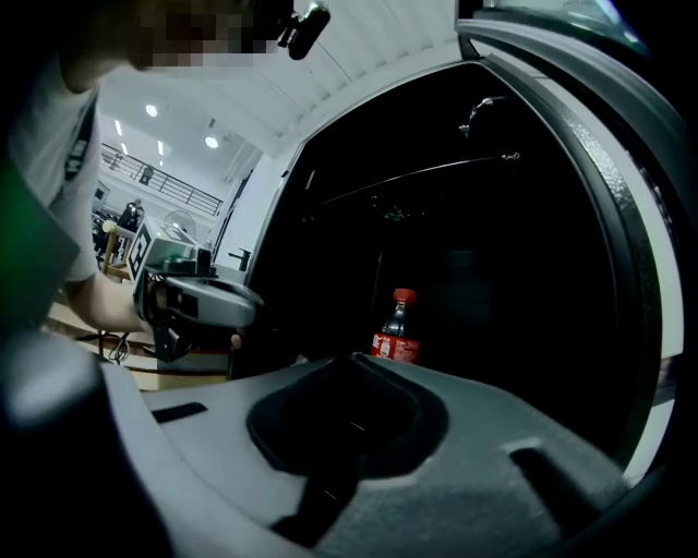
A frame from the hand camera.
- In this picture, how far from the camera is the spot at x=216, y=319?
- Approx. 11.7 centimeters
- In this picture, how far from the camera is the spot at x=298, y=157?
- Approx. 26.9 centimeters
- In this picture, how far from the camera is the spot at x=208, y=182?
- Approx. 530.8 centimeters
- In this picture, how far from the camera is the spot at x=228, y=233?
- Approx. 246.6 centimeters
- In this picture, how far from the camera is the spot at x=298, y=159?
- Approx. 26.8 centimeters
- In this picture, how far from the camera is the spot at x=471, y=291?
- Approx. 29.4 centimeters
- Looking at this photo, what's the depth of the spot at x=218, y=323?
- Approx. 11.8 centimeters
